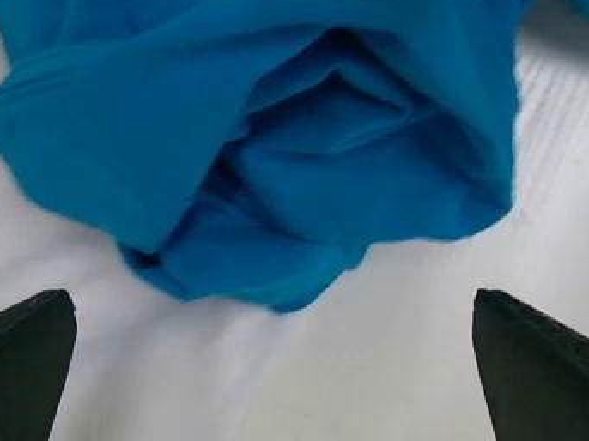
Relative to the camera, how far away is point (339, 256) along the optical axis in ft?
0.759

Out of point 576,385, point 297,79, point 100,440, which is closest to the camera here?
point 576,385

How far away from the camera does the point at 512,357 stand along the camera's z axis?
0.123m

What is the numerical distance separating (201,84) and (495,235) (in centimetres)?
15.8

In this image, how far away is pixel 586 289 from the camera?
28.0cm

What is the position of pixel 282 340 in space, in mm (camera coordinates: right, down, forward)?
(-5, 48, 270)

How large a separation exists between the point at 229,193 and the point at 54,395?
94mm

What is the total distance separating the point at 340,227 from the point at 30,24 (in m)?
0.110

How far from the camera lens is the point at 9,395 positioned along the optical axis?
11.7 centimetres

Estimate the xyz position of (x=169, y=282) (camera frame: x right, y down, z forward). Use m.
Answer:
(-0.042, 0.021, 0.225)

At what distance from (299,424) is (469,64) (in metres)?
0.169

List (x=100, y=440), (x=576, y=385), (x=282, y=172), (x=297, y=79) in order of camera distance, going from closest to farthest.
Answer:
(x=576, y=385) → (x=297, y=79) → (x=282, y=172) → (x=100, y=440)

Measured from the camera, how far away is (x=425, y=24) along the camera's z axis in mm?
158

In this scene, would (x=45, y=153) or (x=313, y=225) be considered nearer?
(x=45, y=153)

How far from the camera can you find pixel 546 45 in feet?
0.867

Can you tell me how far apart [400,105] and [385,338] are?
0.417 feet

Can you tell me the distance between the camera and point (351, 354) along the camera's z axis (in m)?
0.273

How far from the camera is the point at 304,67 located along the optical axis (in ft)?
0.549

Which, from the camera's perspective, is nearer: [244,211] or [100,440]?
[244,211]

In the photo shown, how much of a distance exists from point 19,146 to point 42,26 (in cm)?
3.7

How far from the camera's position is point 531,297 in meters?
0.278

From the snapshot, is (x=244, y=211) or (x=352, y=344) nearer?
(x=244, y=211)

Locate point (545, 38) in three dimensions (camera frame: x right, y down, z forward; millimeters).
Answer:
(99, -71, 264)
